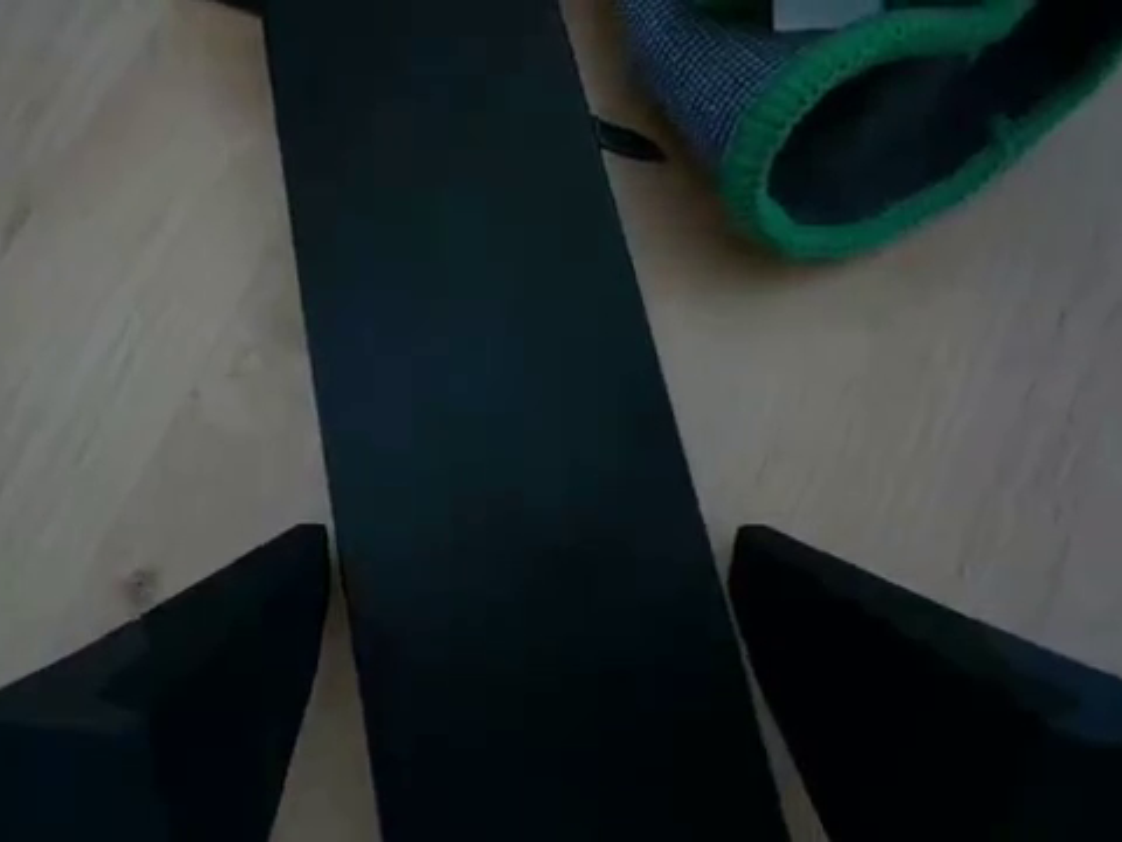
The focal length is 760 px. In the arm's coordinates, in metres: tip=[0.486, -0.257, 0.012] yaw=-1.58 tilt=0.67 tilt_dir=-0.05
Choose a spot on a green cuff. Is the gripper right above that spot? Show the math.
Green cuff: pixel (873, 118)
Spot straight below the gripper: (522, 558)
Gap right in the image ~ 0.055 m
Gap up in the image ~ 0.067 m
Image right, in the arm's axes = (cos(yaw), sin(yaw)) = (cos(-1.58), sin(-1.58)) = (-0.009, -1.000)
Image up, in the arm's axes = (-sin(yaw), cos(yaw)) = (1.000, -0.009)
Move = gap right * image right + gap up * image up = 0.055 * (-0.009, -1.000) + 0.067 * (1.000, -0.009) = (0.067, -0.056) m
New position = tip + move = (0.486, -0.257) + (0.067, -0.056) = (0.553, -0.313) m
Distance to move = sqrt(0.067**2 + (-0.056)**2) = 0.087 m
Lined up (within 0.02 m)? 0.087 >= 0.02, so no
